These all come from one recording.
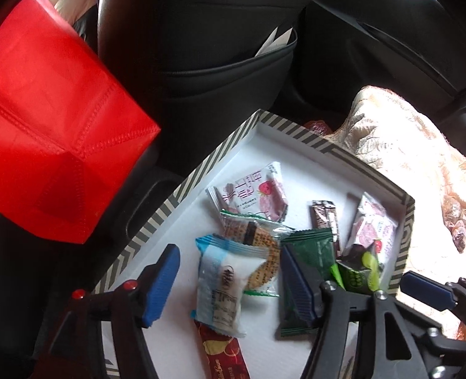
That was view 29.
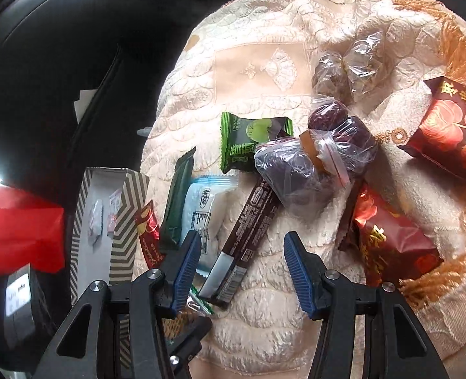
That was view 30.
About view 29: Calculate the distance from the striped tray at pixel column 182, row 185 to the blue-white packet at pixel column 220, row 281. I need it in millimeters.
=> They're about 95mm apart.
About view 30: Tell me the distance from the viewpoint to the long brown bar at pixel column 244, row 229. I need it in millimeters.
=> Roughly 139mm from the viewpoint.
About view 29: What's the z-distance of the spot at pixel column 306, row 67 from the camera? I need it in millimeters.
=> I'd say 519mm.
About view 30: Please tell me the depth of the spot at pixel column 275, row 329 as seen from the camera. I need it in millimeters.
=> About 110mm.
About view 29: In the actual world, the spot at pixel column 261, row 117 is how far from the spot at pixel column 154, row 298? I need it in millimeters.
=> Around 219mm.
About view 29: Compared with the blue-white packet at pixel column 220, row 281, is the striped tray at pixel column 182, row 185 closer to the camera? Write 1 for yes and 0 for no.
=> 0
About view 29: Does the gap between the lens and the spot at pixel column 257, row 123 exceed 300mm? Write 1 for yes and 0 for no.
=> 0
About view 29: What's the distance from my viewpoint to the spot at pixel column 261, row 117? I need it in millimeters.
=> 224mm or so.
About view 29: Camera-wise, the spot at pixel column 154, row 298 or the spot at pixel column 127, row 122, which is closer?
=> I'd say the spot at pixel column 154, row 298.
